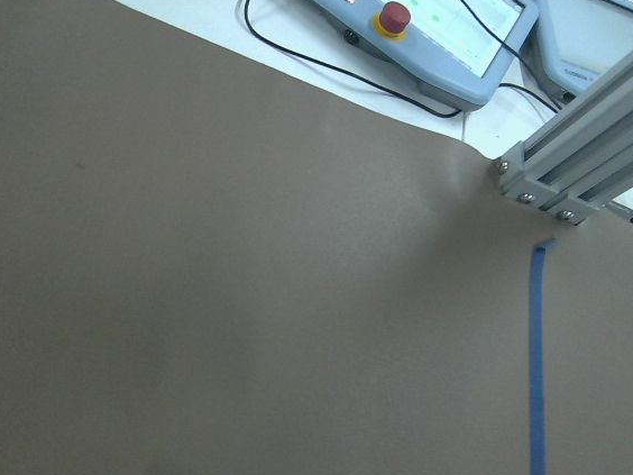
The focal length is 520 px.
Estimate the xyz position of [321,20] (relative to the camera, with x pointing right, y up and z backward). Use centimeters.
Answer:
(0.5, 22.3, -53.8)

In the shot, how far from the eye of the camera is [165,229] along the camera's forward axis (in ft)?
0.866

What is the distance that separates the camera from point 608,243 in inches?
15.09

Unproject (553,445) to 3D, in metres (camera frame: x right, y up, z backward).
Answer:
(0.132, -0.116, -0.293)

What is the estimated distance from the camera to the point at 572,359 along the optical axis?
0.325 m

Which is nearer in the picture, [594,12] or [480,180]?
[480,180]

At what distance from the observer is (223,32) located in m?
0.484

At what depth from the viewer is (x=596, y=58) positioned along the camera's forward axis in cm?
64.6

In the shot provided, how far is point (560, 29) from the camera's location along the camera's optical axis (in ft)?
2.116

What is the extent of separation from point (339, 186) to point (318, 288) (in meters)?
0.069

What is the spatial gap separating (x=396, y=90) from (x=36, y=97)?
35.9 centimetres

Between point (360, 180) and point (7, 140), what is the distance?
0.194m

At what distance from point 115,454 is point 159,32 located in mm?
240

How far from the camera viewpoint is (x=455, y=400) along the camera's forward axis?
0.282 m

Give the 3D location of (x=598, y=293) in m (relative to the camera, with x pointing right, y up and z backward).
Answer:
(0.191, -0.038, -0.358)

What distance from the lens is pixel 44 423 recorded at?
0.683ft

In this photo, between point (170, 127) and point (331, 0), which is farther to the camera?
point (331, 0)

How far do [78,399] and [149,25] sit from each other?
222 millimetres

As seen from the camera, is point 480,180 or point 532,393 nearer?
point 532,393

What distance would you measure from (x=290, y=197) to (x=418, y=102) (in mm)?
289

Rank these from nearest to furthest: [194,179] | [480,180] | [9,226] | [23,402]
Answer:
[23,402] < [9,226] < [194,179] < [480,180]

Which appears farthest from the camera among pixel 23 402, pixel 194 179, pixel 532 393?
pixel 532 393

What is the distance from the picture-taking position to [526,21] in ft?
2.018
